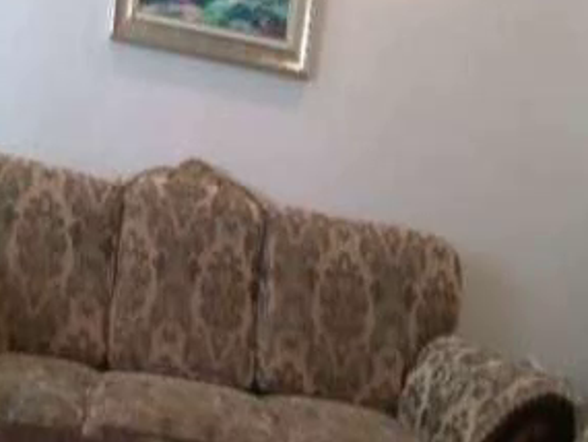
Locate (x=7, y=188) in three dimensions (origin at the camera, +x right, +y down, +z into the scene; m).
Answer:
(-1.062, -0.092, 2.393)

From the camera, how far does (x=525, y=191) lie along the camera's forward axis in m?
3.124

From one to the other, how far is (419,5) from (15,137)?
5.778 ft

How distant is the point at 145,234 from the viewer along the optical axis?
2.505m

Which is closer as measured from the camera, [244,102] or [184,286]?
[184,286]

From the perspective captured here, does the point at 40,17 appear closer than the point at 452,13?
Yes

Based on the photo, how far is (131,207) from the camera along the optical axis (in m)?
2.528

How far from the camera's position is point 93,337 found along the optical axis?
2389 mm

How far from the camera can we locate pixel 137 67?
2792mm

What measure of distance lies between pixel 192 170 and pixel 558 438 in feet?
4.921

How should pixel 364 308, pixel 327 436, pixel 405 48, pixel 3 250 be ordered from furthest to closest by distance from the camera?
1. pixel 405 48
2. pixel 364 308
3. pixel 3 250
4. pixel 327 436

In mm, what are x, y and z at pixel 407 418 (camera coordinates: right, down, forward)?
(409, 543, 2490)

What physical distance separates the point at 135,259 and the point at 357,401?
933mm

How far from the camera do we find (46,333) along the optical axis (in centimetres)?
233.9

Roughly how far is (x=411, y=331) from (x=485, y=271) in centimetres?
61.3

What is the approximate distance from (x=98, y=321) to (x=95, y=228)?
26.4cm

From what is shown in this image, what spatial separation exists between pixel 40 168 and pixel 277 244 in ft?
3.036

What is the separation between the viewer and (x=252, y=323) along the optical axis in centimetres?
254.4

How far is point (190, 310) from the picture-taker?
248.5cm

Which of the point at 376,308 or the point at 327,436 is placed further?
the point at 376,308

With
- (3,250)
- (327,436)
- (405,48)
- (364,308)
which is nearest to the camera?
(327,436)

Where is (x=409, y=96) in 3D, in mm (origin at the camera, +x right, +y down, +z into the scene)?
(485, -398, 3021)

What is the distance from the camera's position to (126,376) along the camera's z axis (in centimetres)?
226.3
